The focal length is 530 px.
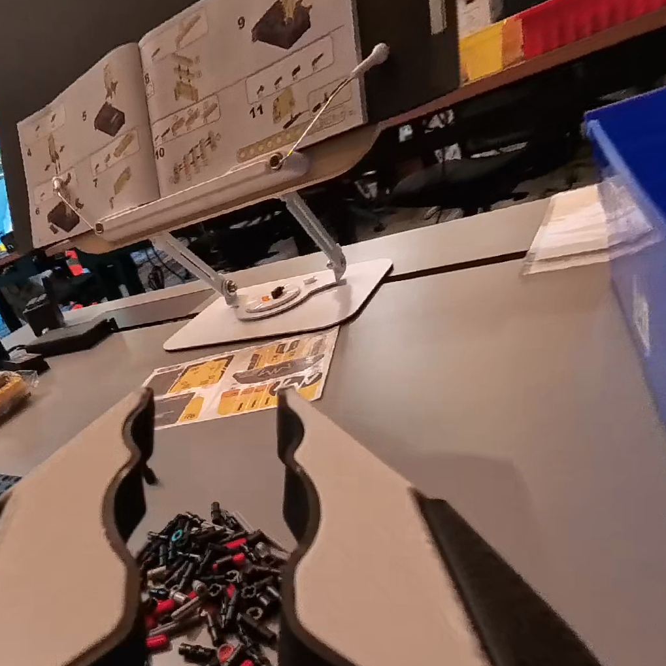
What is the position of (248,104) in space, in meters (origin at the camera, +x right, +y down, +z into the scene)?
(-0.073, -0.165, 0.441)

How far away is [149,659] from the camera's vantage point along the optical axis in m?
0.18

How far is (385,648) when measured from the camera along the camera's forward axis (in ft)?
0.21

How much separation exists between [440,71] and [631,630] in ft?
1.10

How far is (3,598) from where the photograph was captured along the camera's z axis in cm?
6.0

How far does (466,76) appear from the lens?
1842 millimetres

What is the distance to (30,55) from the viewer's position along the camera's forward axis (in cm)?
53.8

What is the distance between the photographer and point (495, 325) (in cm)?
39.9

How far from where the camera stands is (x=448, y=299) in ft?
1.54

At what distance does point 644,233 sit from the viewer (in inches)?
8.96

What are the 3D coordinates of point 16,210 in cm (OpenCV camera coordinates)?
(-35.3, -13.3, 56.2)

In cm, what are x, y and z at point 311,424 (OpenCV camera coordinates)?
(-0.6, 2.1, 11.7)

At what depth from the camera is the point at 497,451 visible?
0.879 ft
